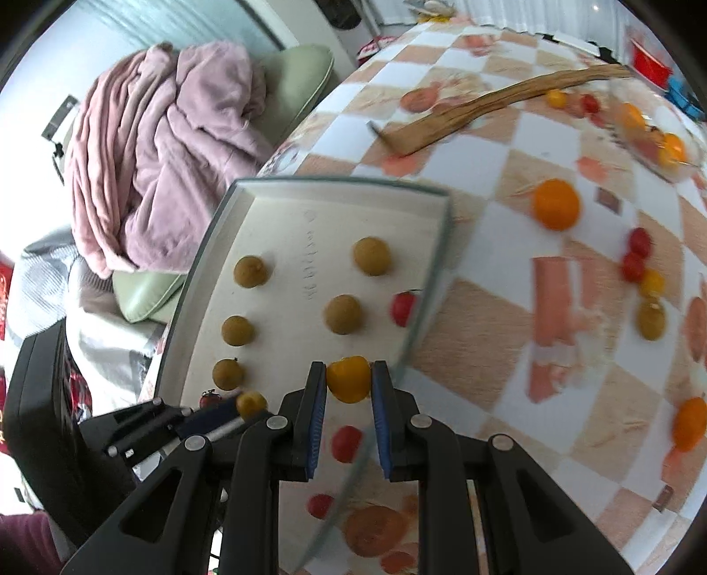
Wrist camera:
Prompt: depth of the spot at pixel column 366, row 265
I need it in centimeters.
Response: 17.2 cm

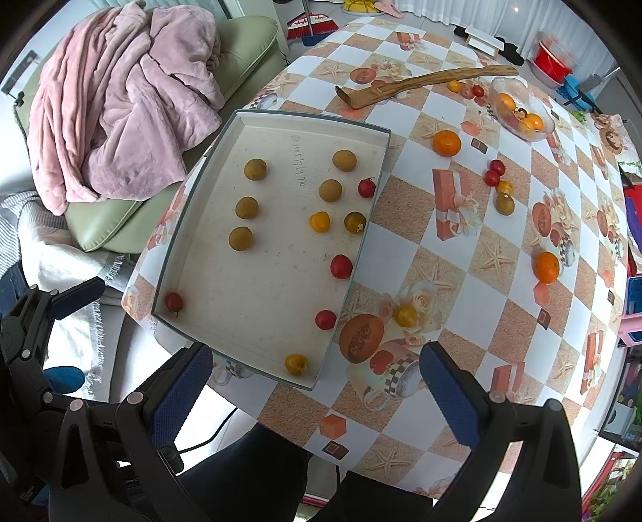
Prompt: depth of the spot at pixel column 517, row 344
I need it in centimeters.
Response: 21.1 cm

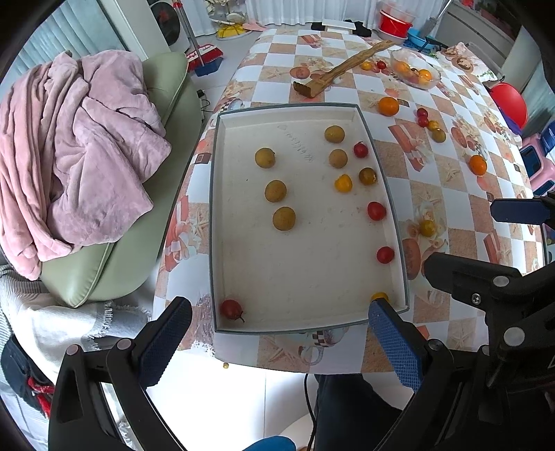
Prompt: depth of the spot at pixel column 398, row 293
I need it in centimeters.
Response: 21.5 cm

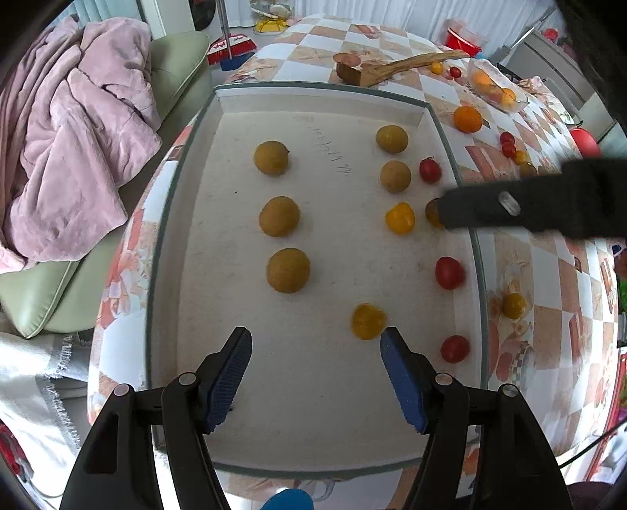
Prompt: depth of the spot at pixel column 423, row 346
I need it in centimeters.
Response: 15.2 cm

